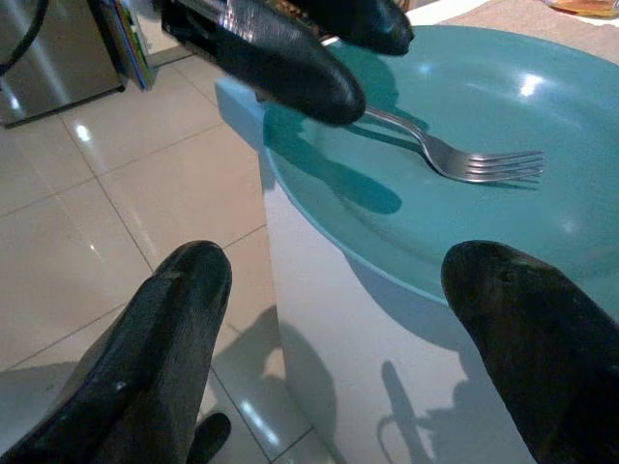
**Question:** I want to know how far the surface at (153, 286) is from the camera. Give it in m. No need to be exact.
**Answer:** 0.08 metres

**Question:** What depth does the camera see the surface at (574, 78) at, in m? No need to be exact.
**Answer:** 0.23 metres

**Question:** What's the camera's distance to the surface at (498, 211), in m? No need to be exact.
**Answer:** 0.19 metres

